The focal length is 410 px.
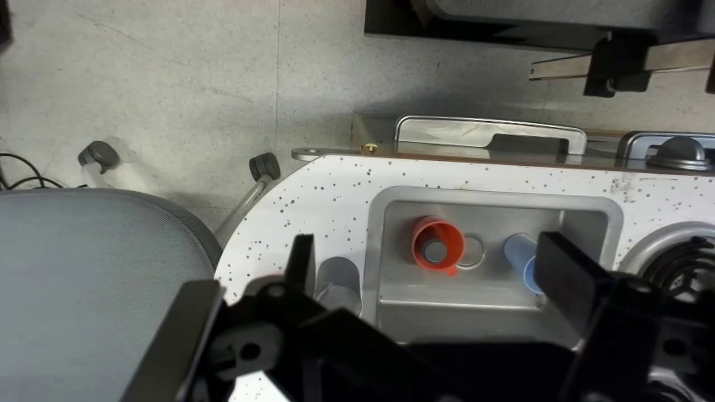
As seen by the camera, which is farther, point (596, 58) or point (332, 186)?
point (332, 186)

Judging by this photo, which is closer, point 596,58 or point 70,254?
point 596,58

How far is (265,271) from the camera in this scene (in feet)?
1.390

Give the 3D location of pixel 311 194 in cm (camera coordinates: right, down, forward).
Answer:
(-4.4, -0.7, 40.0)

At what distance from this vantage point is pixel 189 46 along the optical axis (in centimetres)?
88.9

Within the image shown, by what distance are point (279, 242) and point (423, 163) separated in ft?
0.537

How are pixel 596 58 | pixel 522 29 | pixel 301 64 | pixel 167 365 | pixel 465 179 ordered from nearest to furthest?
pixel 167 365 < pixel 596 58 < pixel 465 179 < pixel 522 29 < pixel 301 64

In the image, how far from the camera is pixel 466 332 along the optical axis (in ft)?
1.506

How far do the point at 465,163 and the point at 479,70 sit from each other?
1.896 ft

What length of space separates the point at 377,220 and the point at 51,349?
1.590 ft

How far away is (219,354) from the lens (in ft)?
0.313

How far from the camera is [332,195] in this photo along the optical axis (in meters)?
0.400

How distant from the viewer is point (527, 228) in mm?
477

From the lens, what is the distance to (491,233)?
1.569 ft

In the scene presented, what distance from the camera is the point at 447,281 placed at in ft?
1.605

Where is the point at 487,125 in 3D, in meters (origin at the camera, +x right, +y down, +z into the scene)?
(0.161, -0.093, 0.506)

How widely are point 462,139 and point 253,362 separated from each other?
0.449 metres

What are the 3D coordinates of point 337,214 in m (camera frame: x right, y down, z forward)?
(-0.019, 0.014, 0.406)

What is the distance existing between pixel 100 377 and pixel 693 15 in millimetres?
717

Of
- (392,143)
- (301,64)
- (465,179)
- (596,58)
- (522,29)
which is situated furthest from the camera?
(301,64)

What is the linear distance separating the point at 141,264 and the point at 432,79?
2.202ft

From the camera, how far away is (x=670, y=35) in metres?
0.238
